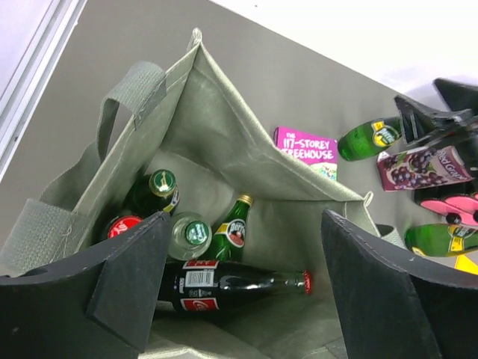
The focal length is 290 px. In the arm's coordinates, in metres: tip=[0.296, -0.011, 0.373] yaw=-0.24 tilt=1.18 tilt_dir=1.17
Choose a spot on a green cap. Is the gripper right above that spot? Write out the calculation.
Green cap: pixel (190, 233)
Where the gripper would land: (180, 243)
Error right in the picture ~ 0.006 m
Error up in the picture ~ 0.009 m
Picture right, in the arm's axes = (cos(yaw), sin(yaw)) = (cos(-0.24), sin(-0.24)) = (0.971, -0.238)
Picture up, in the arm's axes = (-sin(yaw), cos(yaw)) = (0.238, 0.971)
Move = error right * picture right + error up * picture up = 0.006 * (0.971, -0.238) + 0.009 * (0.238, 0.971) = (0.008, 0.007) m
New position = tip + move = (0.296, -0.011) + (0.008, 0.007) = (0.304, -0.004) m
Distance to move = sqrt(0.008**2 + 0.007**2) = 0.011 m
Lined up (within 0.02 m)? 0.011 < 0.02, so yes
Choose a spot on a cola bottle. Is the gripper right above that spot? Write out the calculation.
Cola bottle: pixel (225, 287)
Where the gripper would land: (180, 243)
Error right in the picture ~ 0.057 m
Error up in the picture ~ -0.051 m
Picture right, in the arm's axes = (cos(yaw), sin(yaw)) = (cos(-0.24), sin(-0.24)) = (0.971, -0.238)
Picture up, in the arm's axes = (-sin(yaw), cos(yaw)) = (0.238, 0.971)
Move = error right * picture right + error up * picture up = 0.057 * (0.971, -0.238) + (-0.051) * (0.238, 0.971) = (0.043, -0.063) m
New position = tip + move = (0.296, -0.011) + (0.043, -0.063) = (0.339, -0.074) m
Distance to move = sqrt(0.043**2 + (-0.063)**2) = 0.076 m
Lined up (within 0.02 m)? 0.076 >= 0.02, so no
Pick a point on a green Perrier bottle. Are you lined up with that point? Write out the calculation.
Green Perrier bottle: pixel (230, 233)
Where the gripper would land: (180, 243)
Error right in the picture ~ 0.087 m
Error up in the picture ~ 0.021 m
Picture right, in the arm's axes = (cos(yaw), sin(yaw)) = (cos(-0.24), sin(-0.24)) = (0.971, -0.238)
Picture up, in the arm's axes = (-sin(yaw), cos(yaw)) = (0.238, 0.971)
Move = error right * picture right + error up * picture up = 0.087 * (0.971, -0.238) + 0.021 * (0.238, 0.971) = (0.089, 0.000) m
New position = tip + move = (0.296, -0.011) + (0.089, 0.000) = (0.385, -0.011) m
Distance to move = sqrt(0.089**2 + 0.000**2) = 0.089 m
Lined up (within 0.02 m)? 0.089 >= 0.02, so no
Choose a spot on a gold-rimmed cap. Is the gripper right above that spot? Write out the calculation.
Gold-rimmed cap: pixel (158, 191)
Where the gripper would land: (180, 243)
Error right in the picture ~ -0.033 m
Error up in the picture ~ 0.051 m
Picture right, in the arm's axes = (cos(yaw), sin(yaw)) = (cos(-0.24), sin(-0.24)) = (0.971, -0.238)
Picture up, in the arm's axes = (-sin(yaw), cos(yaw)) = (0.238, 0.971)
Move = error right * picture right + error up * picture up = -0.033 * (0.971, -0.238) + 0.051 * (0.238, 0.971) = (-0.020, 0.057) m
New position = tip + move = (0.296, -0.011) + (-0.020, 0.057) = (0.276, 0.046) m
Distance to move = sqrt((-0.020)**2 + 0.057**2) = 0.060 m
Lined up (within 0.02 m)? 0.060 >= 0.02, so no
